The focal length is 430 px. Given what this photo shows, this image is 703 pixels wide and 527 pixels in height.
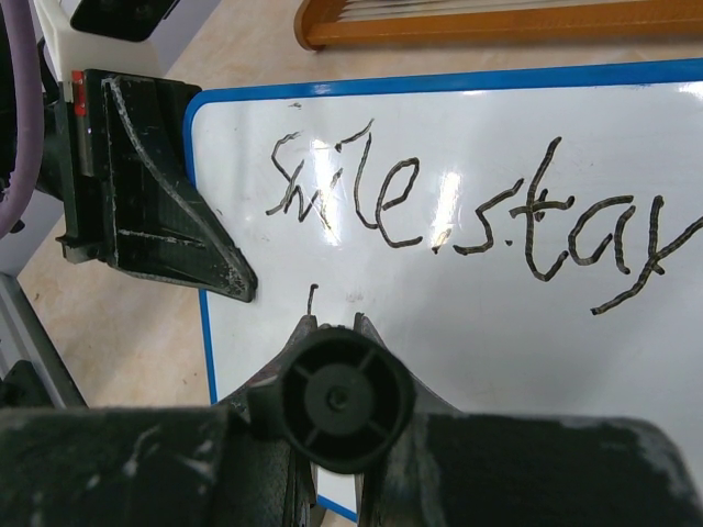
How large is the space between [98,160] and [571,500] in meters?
0.239

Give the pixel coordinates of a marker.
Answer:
(343, 401)

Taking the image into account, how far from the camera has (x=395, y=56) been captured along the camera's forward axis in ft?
1.269

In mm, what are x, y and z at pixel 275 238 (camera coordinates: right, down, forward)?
(-36, -14, 205)

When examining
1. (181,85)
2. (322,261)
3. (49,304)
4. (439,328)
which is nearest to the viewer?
(439,328)

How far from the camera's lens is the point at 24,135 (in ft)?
0.520

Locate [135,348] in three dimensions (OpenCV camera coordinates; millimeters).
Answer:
(-201, 76, 398)

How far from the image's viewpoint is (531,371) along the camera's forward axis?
156 mm

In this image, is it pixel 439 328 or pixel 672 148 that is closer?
pixel 672 148

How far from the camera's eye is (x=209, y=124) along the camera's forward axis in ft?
0.691

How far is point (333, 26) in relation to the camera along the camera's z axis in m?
0.408

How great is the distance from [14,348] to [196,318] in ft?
0.923

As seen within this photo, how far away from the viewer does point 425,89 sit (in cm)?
15.2

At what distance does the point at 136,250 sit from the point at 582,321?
0.216 meters

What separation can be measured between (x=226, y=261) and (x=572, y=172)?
0.157 metres

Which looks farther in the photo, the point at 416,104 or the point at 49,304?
the point at 49,304

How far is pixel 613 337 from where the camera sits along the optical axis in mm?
138

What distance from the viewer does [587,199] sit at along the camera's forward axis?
5.24 inches
